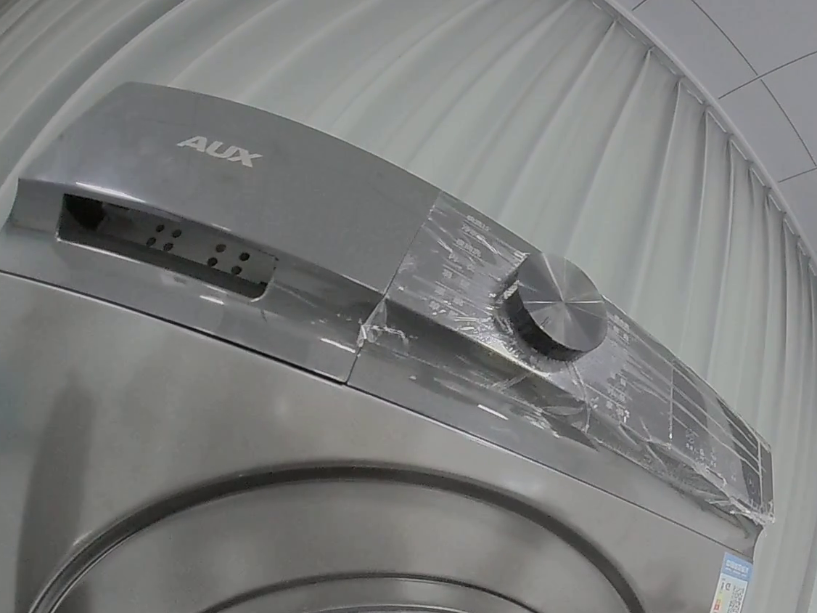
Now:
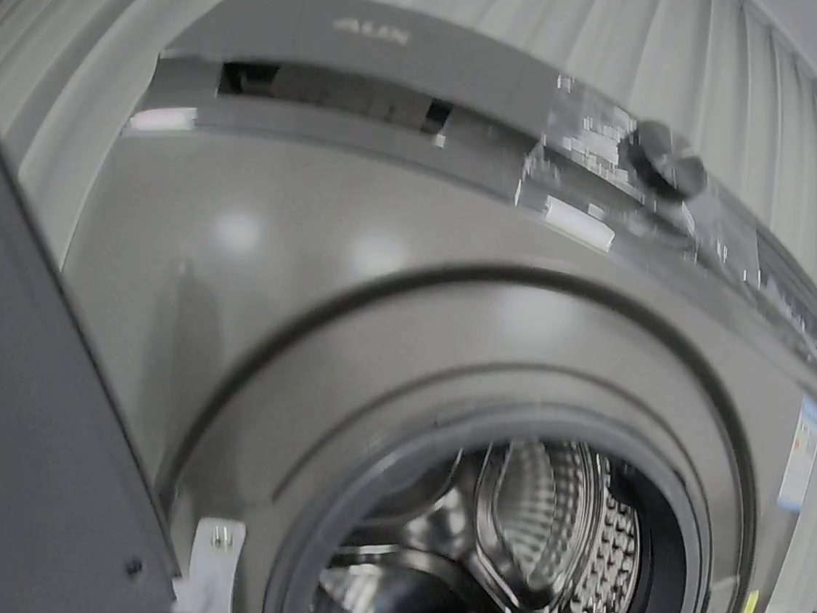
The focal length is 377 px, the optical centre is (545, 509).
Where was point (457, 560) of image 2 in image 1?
out of view
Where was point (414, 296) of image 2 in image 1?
[232, 502]
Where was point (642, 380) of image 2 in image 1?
[518, 574]
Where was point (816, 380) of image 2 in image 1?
[741, 533]
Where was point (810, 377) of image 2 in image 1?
[733, 533]
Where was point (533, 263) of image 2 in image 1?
[371, 459]
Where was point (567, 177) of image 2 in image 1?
[419, 342]
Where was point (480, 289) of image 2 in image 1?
[309, 490]
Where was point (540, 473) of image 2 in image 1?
hidden
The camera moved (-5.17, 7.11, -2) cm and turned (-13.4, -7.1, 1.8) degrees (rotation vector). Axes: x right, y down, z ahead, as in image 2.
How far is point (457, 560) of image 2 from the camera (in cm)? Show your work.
Match in image 1: out of view, so can't triangulate
Depth by eye ≈ 51.4 cm
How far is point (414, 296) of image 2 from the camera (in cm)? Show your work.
Match in image 1: (232, 502)
Lens distortion: too large to triangulate
Depth by eye ≈ 16.2 cm
